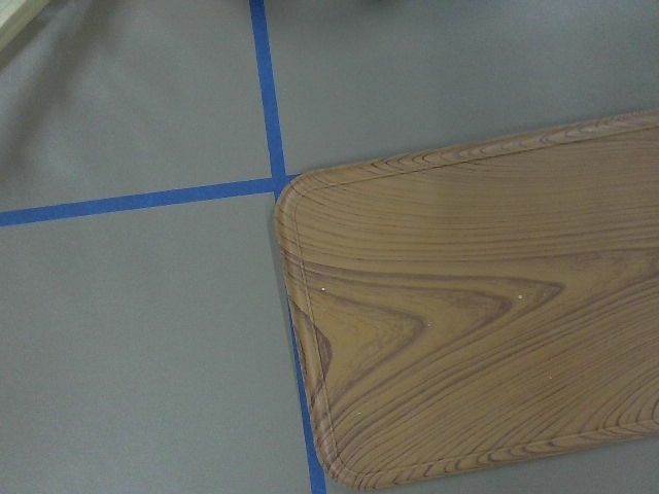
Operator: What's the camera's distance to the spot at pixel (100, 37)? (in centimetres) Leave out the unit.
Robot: 33.9
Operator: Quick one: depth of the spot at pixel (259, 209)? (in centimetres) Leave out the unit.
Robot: 33.5
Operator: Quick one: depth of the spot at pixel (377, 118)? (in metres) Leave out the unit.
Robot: 0.337
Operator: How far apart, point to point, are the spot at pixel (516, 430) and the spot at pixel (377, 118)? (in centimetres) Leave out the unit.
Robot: 23.2
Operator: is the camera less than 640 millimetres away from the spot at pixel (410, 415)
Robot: yes
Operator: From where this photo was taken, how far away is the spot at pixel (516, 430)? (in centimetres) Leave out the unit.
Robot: 31.9
